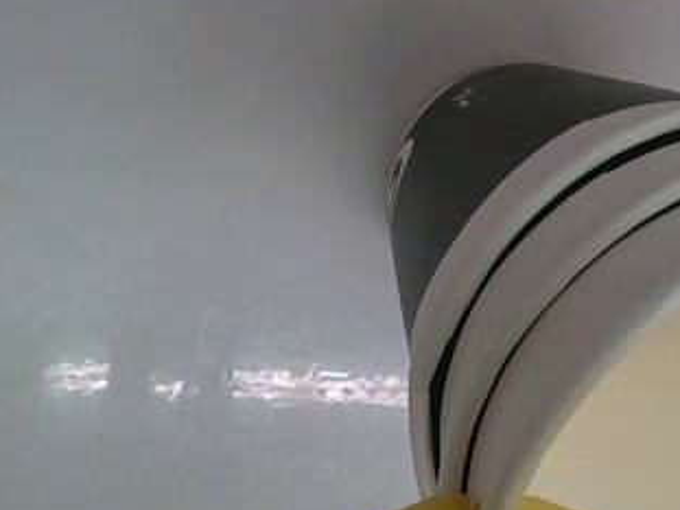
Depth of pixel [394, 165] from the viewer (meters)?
I'd say 0.214 m.
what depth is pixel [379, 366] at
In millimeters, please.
It's roughly 233 mm from the lens.
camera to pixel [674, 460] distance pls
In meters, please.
Roughly 0.126 m.
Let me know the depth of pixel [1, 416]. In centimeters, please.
About 22.7 cm.
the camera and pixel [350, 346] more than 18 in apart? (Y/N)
N.
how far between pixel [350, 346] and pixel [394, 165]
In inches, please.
approx 2.0 in
